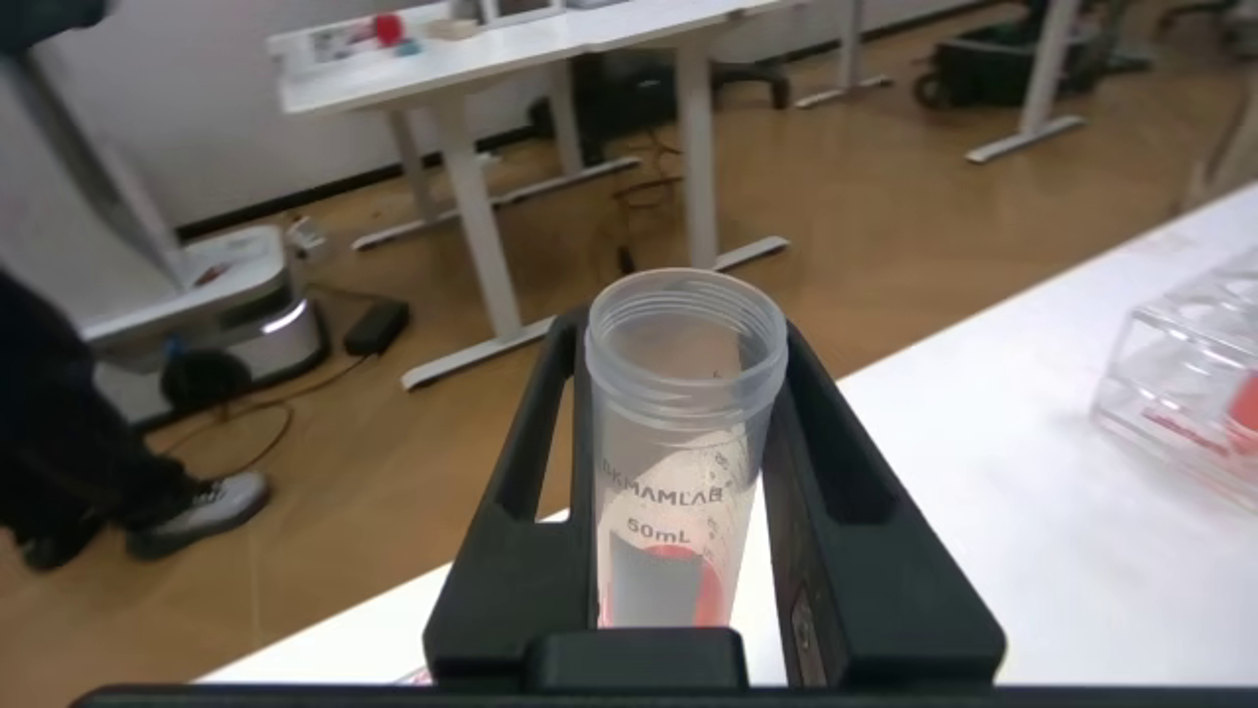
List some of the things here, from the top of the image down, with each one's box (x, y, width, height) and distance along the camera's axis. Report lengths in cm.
white table: [279, 0, 527, 389], 120.2 cm
white mobile robot base: [0, 53, 328, 376], 154.7 cm
white table: [202, 187, 1056, 499], 27.6 cm
black power adapter: [344, 301, 65, 55], 174.6 cm
gray shoe: [128, 472, 141, 88], 129.9 cm

